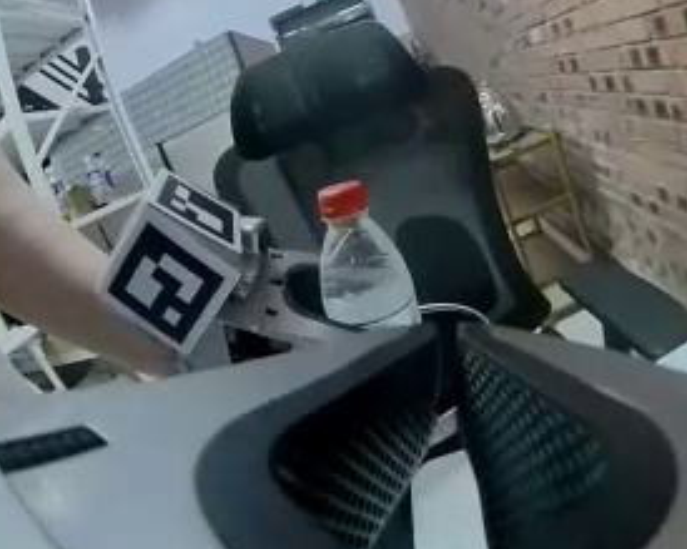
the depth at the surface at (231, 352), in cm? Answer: approx. 24.3 centimetres
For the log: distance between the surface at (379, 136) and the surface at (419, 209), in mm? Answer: approx. 147 millimetres
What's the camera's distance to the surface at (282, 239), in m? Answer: approx. 0.719 metres
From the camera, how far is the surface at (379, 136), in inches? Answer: approx. 24.4 inches
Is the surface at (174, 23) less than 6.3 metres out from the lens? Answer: yes
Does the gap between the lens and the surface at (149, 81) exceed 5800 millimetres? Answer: no
